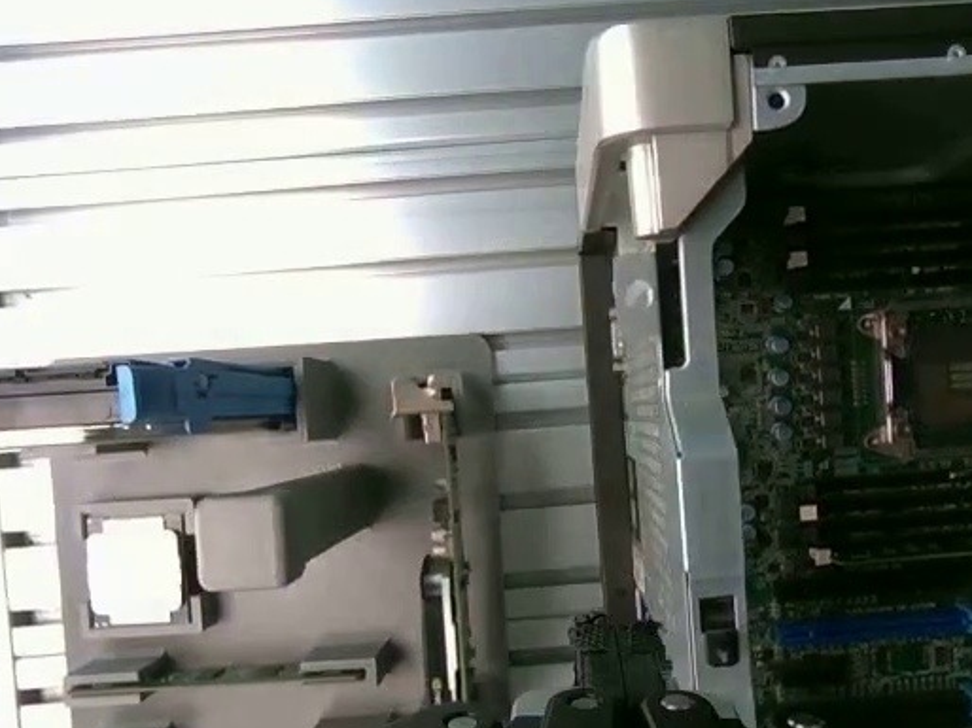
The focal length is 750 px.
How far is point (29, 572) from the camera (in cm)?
36.6
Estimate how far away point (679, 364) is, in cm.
21.8
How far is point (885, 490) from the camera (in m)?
0.35
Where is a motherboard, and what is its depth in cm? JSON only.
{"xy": [950, 356], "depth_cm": 35.2}
